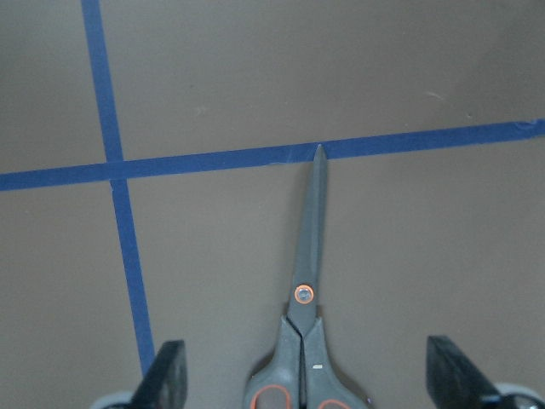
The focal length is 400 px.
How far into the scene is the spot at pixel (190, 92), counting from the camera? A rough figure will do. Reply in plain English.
The depth is 212 mm.
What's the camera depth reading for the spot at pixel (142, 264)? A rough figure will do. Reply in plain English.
It's about 227 mm away.
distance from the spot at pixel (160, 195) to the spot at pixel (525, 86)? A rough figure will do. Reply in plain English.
200 mm
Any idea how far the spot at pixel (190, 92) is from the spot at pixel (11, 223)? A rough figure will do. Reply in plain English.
Looks like 130 mm.
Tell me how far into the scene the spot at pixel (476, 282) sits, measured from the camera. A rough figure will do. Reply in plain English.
Maybe 215 mm.
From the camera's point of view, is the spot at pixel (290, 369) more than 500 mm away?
Nope.
